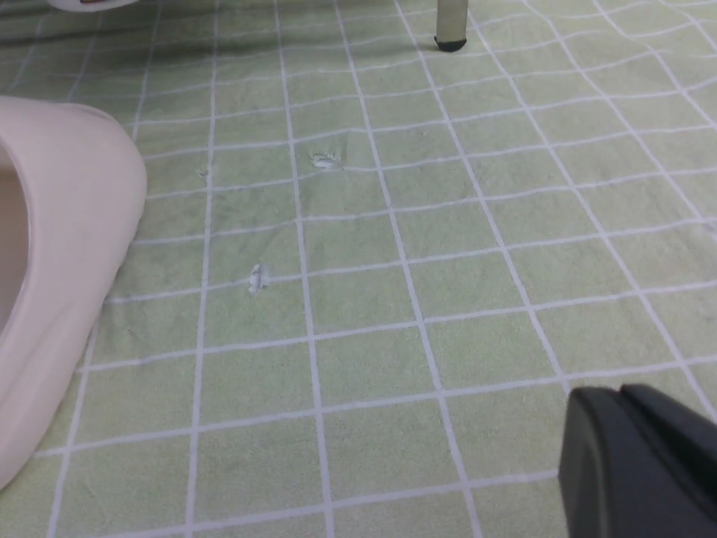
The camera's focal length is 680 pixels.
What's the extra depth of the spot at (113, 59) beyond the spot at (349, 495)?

around 0.269 m

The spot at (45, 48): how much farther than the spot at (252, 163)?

around 0.134 m

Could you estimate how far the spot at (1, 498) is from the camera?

around 0.246 m

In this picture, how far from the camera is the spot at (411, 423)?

around 0.260 m

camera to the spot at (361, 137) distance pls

around 0.410 m

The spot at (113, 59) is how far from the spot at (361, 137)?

around 0.226 m

